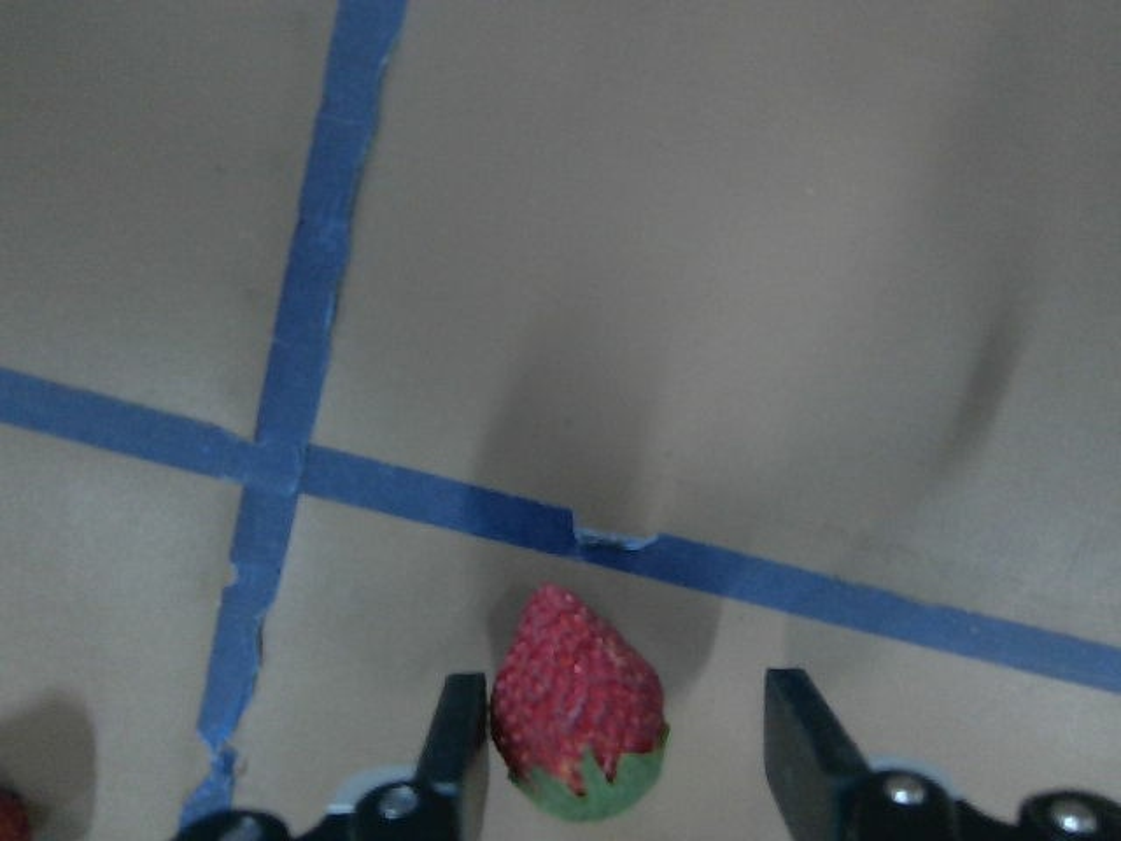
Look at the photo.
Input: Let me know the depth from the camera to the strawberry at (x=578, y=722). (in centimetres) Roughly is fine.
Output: It's about 13 cm away.
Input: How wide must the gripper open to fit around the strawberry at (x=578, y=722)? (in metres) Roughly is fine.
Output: About 0.03 m.
